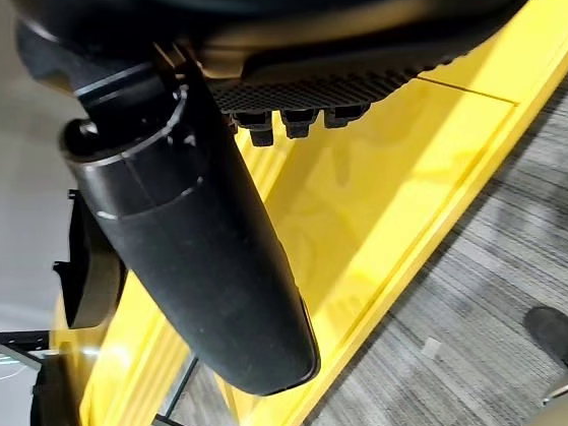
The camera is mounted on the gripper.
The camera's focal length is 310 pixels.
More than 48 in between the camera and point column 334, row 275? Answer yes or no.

no

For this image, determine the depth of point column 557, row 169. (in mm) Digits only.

564

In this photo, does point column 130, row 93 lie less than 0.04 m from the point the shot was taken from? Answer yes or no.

no

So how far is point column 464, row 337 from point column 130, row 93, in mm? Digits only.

734

